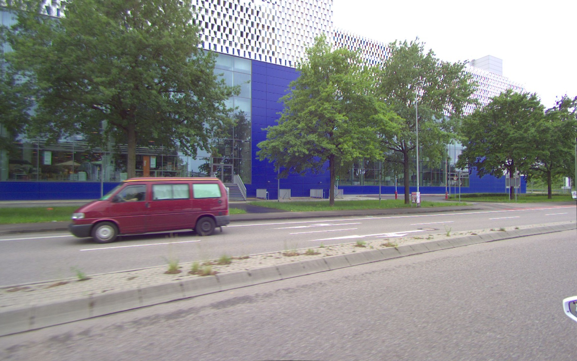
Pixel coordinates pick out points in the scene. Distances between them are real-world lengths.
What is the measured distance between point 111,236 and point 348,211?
13.3 m

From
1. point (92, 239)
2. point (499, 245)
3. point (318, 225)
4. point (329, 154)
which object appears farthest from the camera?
point (329, 154)

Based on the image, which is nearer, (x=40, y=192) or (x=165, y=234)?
(x=165, y=234)

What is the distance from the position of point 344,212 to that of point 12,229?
15773 millimetres

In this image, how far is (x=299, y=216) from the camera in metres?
16.3

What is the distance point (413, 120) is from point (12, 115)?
28506 millimetres

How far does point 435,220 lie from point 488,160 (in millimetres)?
30642

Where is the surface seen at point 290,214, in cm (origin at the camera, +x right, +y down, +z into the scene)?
(-1, 175, 1684)

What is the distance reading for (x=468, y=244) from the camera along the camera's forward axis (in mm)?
7185

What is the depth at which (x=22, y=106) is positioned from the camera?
15402 millimetres

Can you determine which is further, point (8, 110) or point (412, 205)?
point (412, 205)

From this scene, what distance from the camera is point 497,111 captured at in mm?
38426

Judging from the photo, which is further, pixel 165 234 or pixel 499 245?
pixel 165 234

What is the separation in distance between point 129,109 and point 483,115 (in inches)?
1586

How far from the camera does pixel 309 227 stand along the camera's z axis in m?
11.1

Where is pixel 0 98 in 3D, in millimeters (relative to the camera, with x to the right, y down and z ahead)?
(-15971, -4444, 16256)

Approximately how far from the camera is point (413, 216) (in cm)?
1565

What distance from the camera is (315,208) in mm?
20166

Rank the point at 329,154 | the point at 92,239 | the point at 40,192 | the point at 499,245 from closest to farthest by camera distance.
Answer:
the point at 499,245 < the point at 92,239 < the point at 329,154 < the point at 40,192

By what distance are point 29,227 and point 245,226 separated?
8426 mm

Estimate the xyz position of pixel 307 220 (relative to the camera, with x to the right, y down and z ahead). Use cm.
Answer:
(82, 172, 1409)

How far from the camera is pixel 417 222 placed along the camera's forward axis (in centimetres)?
1269

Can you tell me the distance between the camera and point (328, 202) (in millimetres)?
25904
